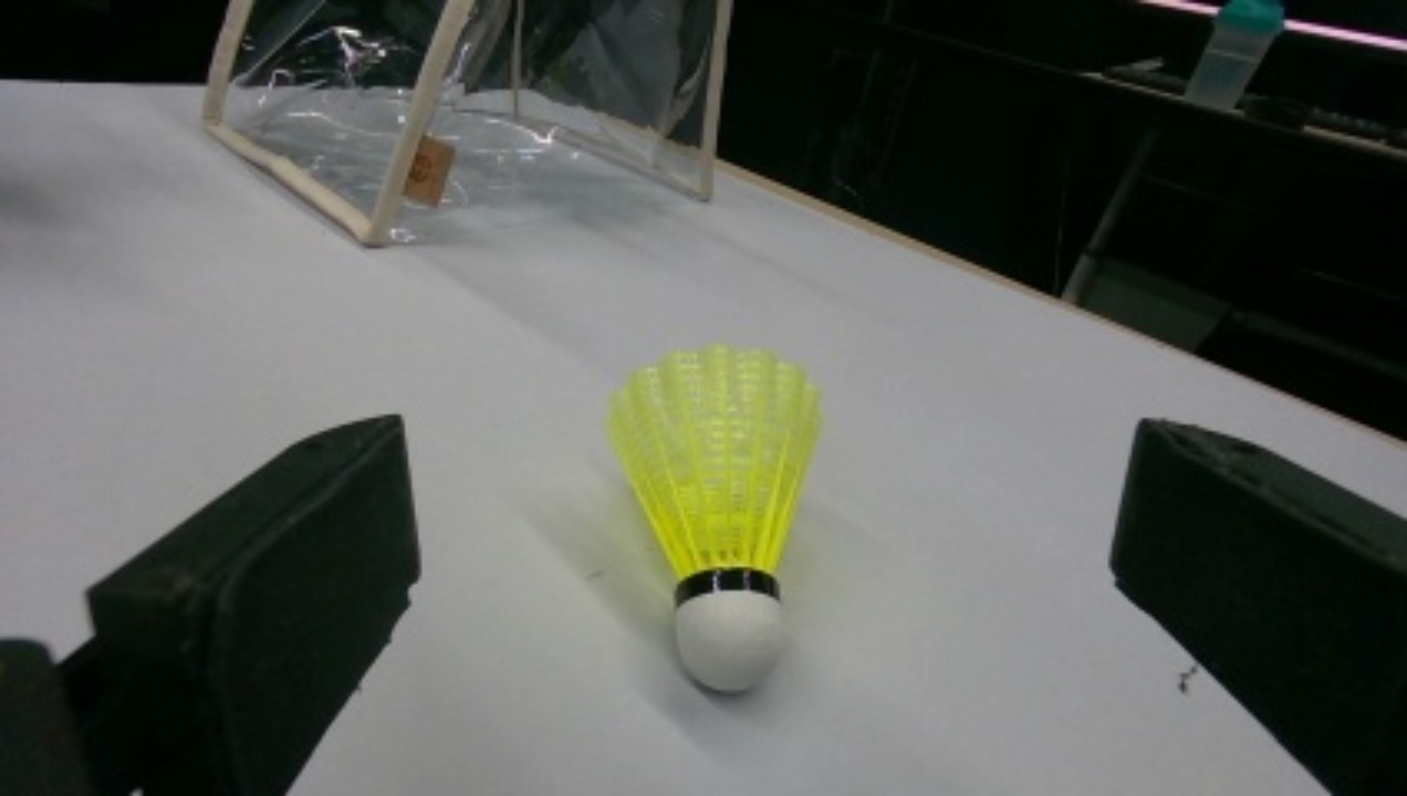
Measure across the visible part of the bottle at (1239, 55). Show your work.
Real span: about 6.6 cm
Edge pixels: (1211, 38), (1256, 66)
Span in the image = sqrt((1256 - 1211)^2 + (66 - 38)^2) = 53 px
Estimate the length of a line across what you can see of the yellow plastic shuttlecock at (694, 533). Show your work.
Real span: about 7.4 cm
Edge pixels: (677, 635), (726, 347)
Span in the image = sqrt((726 - 677)^2 + (635 - 347)^2) = 292 px
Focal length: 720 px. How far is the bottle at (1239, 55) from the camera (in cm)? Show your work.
Distance = focal length * real span / span in the image = 720 * 6.6 / 53 = 89.7 cm
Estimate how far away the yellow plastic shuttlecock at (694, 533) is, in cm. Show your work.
Distance = focal length * real span / span in the image = 720 * 7.4 / 292 = 18.2 cm
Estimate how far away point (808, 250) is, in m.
0.465
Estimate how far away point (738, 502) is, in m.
0.182
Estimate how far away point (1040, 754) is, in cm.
17.8
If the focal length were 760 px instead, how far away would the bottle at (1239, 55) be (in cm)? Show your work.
Distance = focal length * real span / span in the image = 760 * 6.6 / 53 = 94.6 cm
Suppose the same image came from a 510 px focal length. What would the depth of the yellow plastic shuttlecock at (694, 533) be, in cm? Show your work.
Distance = focal length * real span / span in the image = 510 * 7.4 / 292 = 12.9 cm
